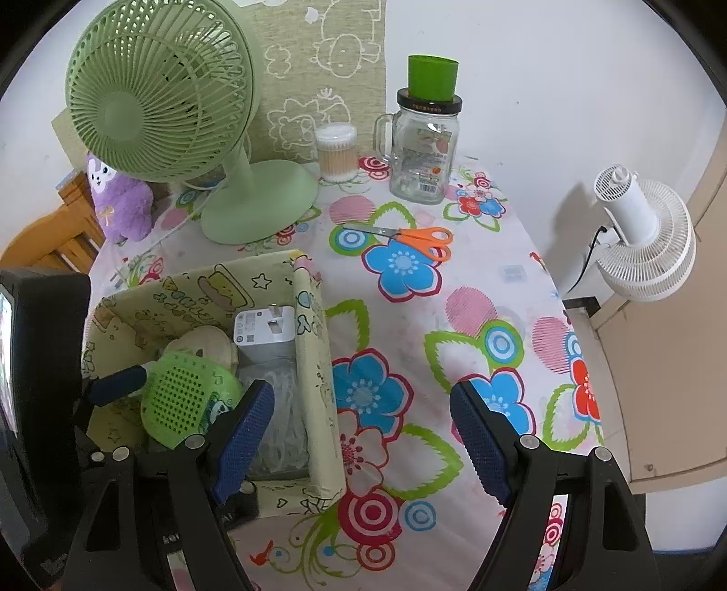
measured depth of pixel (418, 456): 7.7 inches
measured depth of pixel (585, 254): 17.7 inches
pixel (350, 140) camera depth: 12.3 inches
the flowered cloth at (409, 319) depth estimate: 10.0 inches
